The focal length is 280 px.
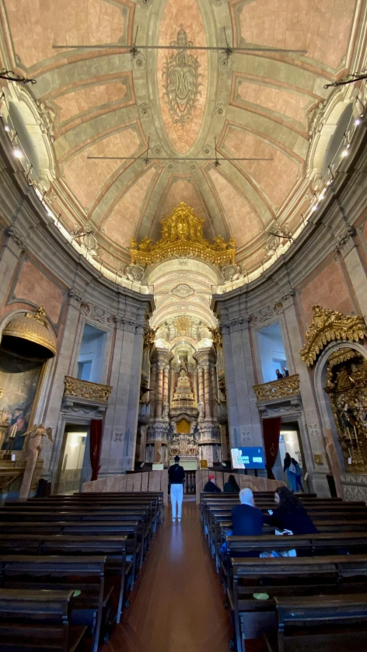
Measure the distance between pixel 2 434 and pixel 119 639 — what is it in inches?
257

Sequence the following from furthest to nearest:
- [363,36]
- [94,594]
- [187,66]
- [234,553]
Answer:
[187,66] > [363,36] > [234,553] > [94,594]

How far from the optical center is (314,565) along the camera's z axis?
6.25 feet

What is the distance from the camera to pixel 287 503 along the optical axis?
2.94 meters

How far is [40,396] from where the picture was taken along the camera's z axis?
8.54 meters

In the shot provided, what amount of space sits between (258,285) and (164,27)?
10.7 meters

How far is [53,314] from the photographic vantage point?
9.61 m

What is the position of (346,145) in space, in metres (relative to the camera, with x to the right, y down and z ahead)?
(4.99, -5.53, 8.47)

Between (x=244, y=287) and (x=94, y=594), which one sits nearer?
(x=94, y=594)

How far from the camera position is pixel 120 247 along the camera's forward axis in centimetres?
1465

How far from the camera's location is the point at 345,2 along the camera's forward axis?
26.5 feet

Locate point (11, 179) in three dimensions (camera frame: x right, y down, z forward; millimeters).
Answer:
(-4657, -3975, 7515)

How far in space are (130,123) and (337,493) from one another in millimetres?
15866

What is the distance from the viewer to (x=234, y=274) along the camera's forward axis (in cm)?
1457

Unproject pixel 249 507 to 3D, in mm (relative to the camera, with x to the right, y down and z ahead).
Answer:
(671, 1828, 2808)

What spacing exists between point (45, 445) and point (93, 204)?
1032cm

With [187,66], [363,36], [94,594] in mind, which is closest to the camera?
[94,594]

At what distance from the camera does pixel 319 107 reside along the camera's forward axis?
9.87m

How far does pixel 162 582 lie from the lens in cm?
335

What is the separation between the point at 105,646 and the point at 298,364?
893 cm

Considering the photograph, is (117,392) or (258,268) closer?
(117,392)

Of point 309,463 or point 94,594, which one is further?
point 309,463

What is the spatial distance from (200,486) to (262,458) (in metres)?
2.28
